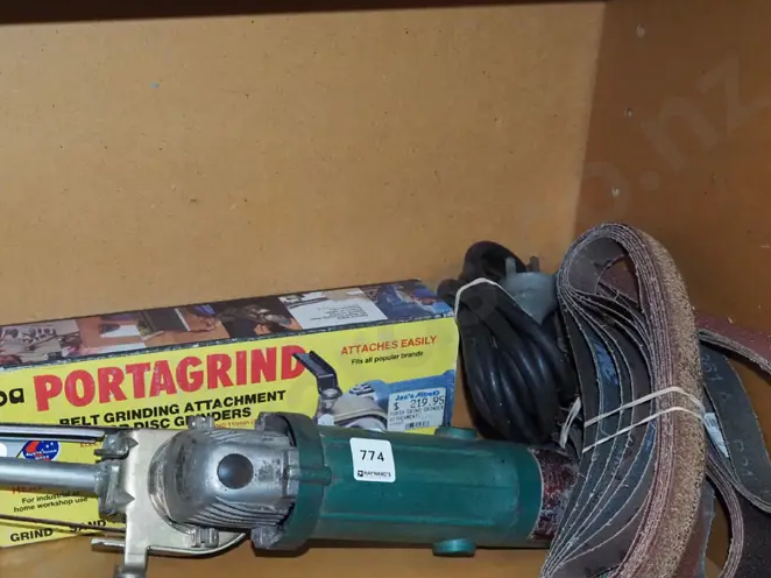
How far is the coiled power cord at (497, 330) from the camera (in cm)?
75.4
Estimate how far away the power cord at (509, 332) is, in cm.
75.4
